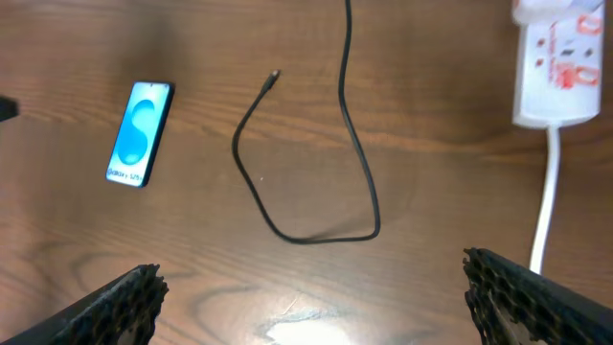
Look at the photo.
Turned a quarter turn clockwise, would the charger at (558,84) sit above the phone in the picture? No.
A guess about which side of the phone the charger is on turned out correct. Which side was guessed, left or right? Right.
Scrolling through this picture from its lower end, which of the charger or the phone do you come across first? The phone.
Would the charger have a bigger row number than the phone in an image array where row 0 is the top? No.
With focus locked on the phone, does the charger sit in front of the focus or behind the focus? In front of the focus.
